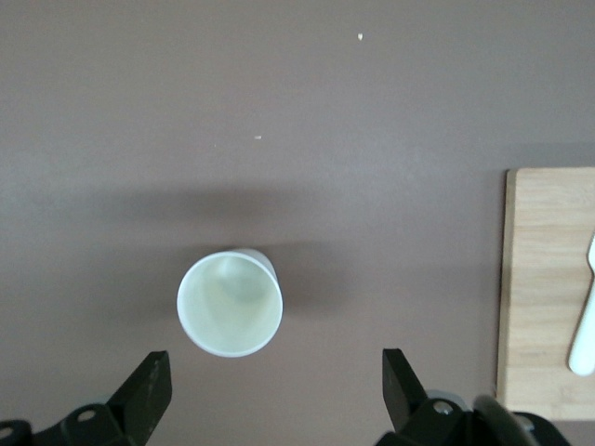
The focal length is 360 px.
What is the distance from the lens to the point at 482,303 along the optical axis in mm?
339

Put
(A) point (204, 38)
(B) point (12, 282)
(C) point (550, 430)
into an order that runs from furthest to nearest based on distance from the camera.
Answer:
(B) point (12, 282) → (A) point (204, 38) → (C) point (550, 430)

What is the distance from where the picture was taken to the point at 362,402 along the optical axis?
1.143ft

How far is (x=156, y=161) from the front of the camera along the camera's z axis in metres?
0.325

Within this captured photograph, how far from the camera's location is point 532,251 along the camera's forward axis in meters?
0.320

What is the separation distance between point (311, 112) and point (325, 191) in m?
0.072

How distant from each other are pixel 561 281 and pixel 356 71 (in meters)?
0.264

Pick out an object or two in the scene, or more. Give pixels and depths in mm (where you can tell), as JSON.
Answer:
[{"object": "white utensil", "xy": [586, 315]}, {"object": "wooden cutting board", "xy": [549, 288], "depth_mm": 324}]

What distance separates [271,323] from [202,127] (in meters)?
0.182

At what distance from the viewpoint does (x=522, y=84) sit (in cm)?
31.9

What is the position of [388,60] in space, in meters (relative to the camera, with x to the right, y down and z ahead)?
(0.078, -0.145, 0.317)

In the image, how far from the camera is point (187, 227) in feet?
1.085

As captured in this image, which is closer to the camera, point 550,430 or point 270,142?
point 550,430

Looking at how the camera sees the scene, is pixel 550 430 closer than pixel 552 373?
Yes

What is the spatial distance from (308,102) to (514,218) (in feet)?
0.691

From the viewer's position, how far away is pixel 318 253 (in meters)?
0.334

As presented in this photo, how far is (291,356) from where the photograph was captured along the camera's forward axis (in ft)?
1.127

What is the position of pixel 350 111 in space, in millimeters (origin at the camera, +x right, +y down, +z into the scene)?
(45, -101, 321)
